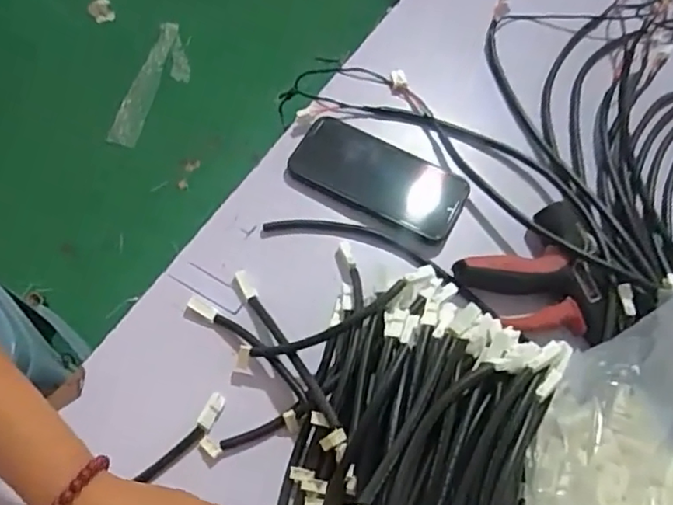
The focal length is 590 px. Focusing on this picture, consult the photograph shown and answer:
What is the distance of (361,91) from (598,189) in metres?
0.26

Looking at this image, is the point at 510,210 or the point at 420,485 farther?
the point at 510,210

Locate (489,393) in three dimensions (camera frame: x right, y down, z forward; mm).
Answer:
(110, 103, 429)

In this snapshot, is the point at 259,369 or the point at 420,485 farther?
the point at 259,369

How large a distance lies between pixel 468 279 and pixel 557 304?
0.254ft

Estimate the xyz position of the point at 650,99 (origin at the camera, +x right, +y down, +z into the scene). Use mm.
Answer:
(339, -165, 659)

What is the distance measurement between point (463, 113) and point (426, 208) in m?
0.24

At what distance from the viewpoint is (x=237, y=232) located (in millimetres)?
542

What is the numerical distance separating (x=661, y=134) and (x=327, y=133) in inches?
13.80

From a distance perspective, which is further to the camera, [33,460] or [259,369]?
[259,369]

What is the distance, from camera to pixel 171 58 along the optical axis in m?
1.63

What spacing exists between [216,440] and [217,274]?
0.14m

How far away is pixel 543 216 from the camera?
55.1 centimetres

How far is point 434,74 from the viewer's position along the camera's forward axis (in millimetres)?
755

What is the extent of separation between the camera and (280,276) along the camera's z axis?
0.54 meters

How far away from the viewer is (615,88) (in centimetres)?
65.8

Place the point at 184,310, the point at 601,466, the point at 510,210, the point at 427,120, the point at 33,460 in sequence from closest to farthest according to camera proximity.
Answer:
the point at 33,460
the point at 601,466
the point at 184,310
the point at 510,210
the point at 427,120

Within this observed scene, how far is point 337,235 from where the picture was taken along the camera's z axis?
1.789 ft

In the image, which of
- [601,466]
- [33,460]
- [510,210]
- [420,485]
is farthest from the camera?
[510,210]

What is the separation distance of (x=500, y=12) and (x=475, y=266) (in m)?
0.34

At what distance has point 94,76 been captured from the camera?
1.78 meters

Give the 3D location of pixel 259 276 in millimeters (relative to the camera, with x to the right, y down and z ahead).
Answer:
(-71, 22, 533)

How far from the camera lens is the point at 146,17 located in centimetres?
175.0
